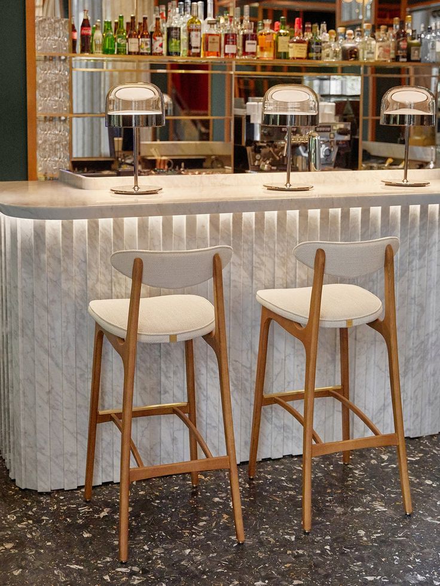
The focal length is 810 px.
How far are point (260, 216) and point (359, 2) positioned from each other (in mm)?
3579

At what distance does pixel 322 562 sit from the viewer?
2.57 meters

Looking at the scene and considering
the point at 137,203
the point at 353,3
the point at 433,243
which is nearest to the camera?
the point at 137,203

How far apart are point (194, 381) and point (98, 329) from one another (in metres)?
0.46

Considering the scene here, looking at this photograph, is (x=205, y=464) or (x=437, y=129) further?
(x=437, y=129)

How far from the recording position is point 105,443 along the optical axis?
10.2 feet

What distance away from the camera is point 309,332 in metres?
2.75

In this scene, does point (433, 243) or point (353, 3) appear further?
point (353, 3)

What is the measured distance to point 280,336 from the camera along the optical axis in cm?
329

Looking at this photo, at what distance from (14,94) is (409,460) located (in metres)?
3.16

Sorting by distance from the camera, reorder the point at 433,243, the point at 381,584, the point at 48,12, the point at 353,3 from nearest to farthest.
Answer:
the point at 381,584 → the point at 433,243 → the point at 48,12 → the point at 353,3

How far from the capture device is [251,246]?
316 centimetres

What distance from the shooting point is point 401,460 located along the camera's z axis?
2918 mm

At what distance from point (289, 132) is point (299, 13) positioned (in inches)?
113

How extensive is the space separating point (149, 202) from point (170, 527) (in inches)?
45.2

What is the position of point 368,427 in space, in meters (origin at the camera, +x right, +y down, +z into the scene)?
(0.62, 0.56, 3.35)

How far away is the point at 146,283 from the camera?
2.51 meters

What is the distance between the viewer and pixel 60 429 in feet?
9.90

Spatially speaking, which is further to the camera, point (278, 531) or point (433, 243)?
point (433, 243)

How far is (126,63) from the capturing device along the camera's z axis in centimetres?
530

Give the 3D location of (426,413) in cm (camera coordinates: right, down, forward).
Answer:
(93, 54, 361)

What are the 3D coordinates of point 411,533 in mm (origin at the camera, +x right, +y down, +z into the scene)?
(657, 826, 2764)

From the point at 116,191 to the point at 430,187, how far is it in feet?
4.57
